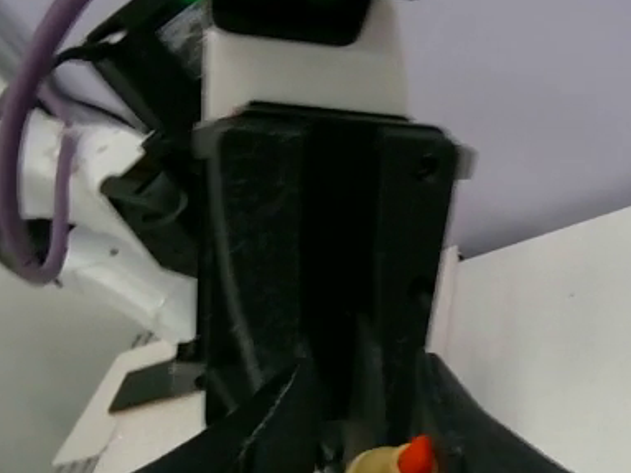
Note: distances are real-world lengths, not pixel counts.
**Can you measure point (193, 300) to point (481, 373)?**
~0.260 m.

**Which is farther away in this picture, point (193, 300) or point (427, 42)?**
Point (427, 42).

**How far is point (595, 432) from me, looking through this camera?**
~0.450 m.

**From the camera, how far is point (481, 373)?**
~0.566 m.

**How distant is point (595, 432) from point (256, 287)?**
~0.379 m.

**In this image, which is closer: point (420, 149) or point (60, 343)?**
Point (420, 149).

